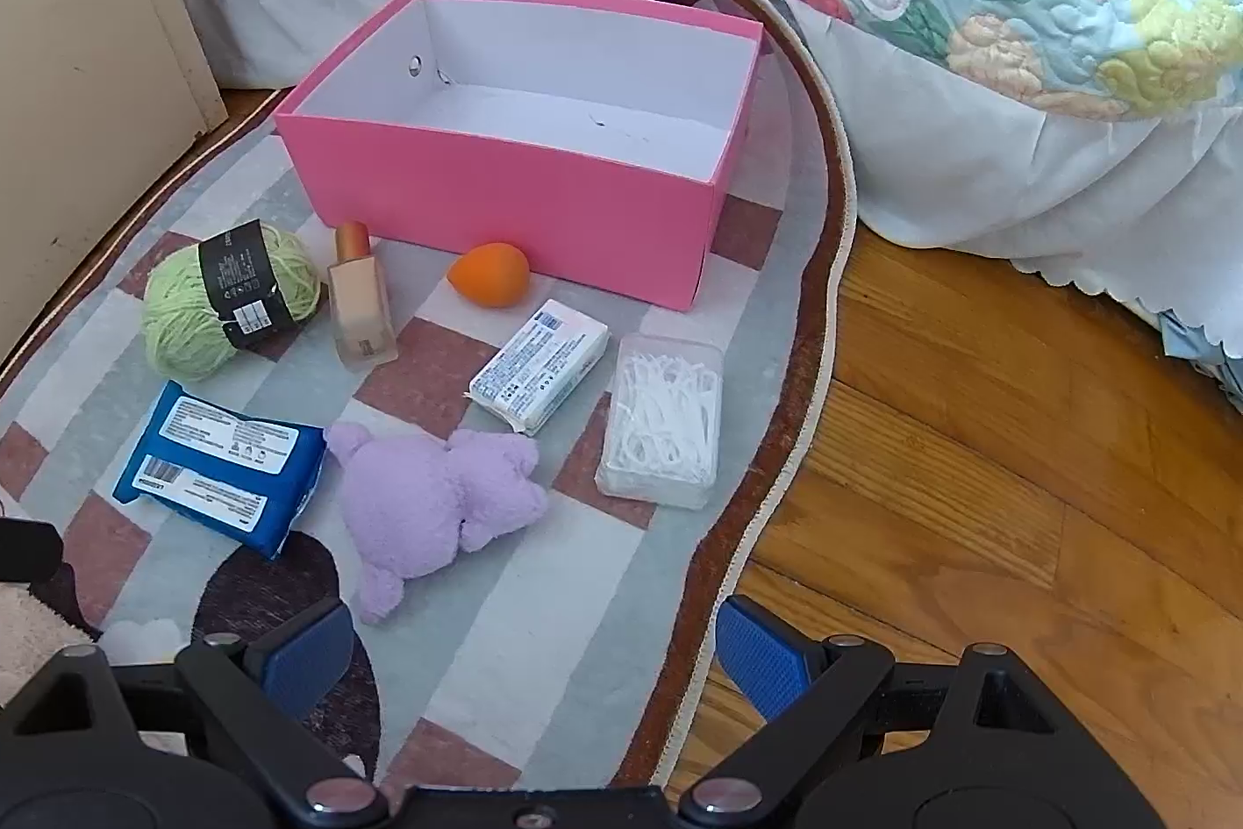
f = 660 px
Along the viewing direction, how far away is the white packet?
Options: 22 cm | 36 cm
36 cm

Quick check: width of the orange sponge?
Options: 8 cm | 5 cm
5 cm

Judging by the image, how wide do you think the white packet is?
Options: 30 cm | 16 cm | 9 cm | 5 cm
5 cm

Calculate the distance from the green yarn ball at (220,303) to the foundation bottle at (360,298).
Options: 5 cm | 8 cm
8 cm

